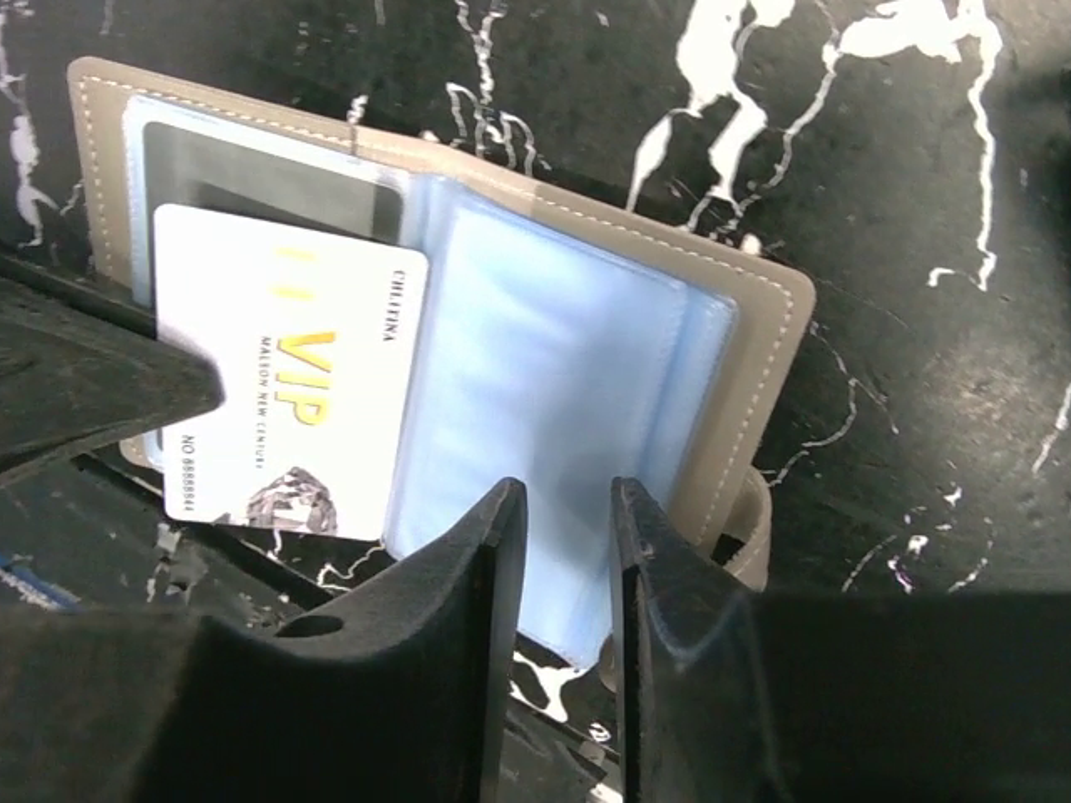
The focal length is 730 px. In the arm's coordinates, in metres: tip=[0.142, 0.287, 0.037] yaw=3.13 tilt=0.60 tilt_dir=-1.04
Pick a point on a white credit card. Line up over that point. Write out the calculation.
White credit card: at (292, 301)
Going straight down, the gripper lands at: (580, 474)
Error right in the picture ≈ -0.064 m
Error up in the picture ≈ 0.035 m
Picture right, in the arm's axes = (cos(yaw), sin(yaw)) = (cos(3.13), sin(3.13)) = (-1.000, 0.012)
Picture up, in the arm's axes = (-sin(yaw), cos(yaw)) = (-0.012, -1.000)
Move = error right · picture right + error up · picture up = -0.064 · (-1.000, 0.012) + 0.035 · (-0.012, -1.000) = (0.064, -0.036) m
New position = tip + move = (0.142, 0.287) + (0.064, -0.036) = (0.206, 0.251) m
Length of the move = √(0.064² + (-0.036)²) = 0.073 m
Lined up before the move (within 0.02 m)? 0.073 ≥ 0.02, so no
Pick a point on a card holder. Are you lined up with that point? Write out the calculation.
Card holder: at (603, 363)
Going straight down, the gripper lands at: (580, 474)
Error right in the picture ≈ 0.006 m
Error up in the picture ≈ 0.026 m
Picture right, in the arm's axes = (cos(yaw), sin(yaw)) = (cos(3.13), sin(3.13)) = (-1.000, 0.012)
Picture up, in the arm's axes = (-sin(yaw), cos(yaw)) = (-0.012, -1.000)
Move = error right · picture right + error up · picture up = 0.006 · (-1.000, 0.012) + 0.026 · (-0.012, -1.000) = (-0.006, -0.026) m
New position = tip + move = (0.142, 0.287) + (-0.006, -0.026) = (0.136, 0.261) m
Length of the move = √((-0.006)² + (-0.026)²) = 0.027 m
Lined up (within 0.02 m)? 0.027 ≥ 0.02, so no
